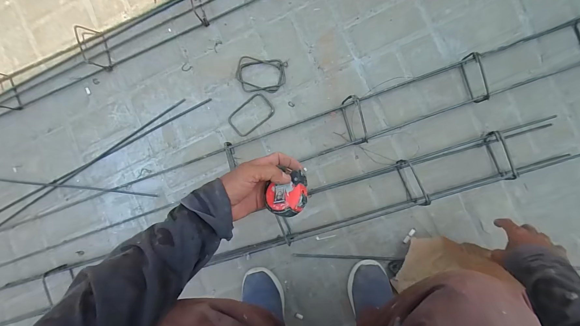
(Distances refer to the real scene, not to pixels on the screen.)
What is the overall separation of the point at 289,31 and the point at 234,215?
21.70 inches

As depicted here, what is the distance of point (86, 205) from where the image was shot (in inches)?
30.51

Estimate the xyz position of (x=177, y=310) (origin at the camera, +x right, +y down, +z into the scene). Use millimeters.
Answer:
(-136, 177, 313)

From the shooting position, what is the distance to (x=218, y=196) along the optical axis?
1.195 ft

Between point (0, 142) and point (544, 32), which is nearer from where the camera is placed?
point (544, 32)

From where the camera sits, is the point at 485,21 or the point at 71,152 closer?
the point at 485,21

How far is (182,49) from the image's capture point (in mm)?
744

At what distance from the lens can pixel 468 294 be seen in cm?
28.4

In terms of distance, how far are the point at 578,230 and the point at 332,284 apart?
63.2 cm

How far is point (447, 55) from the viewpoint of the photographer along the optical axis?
0.684m

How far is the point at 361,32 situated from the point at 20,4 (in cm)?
103.2

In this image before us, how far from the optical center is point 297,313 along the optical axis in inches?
28.36

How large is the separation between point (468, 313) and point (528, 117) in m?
0.637

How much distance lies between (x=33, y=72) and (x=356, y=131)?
998 millimetres

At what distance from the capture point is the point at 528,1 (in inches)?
25.93

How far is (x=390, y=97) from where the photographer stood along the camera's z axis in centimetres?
69.8

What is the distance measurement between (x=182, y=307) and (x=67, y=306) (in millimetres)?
113

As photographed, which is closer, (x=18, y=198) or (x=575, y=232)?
(x=575, y=232)

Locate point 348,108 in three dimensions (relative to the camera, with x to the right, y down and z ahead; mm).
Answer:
(157, -145, 693)

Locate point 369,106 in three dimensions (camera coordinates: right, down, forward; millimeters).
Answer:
(213, -150, 692)

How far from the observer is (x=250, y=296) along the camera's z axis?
0.682 meters
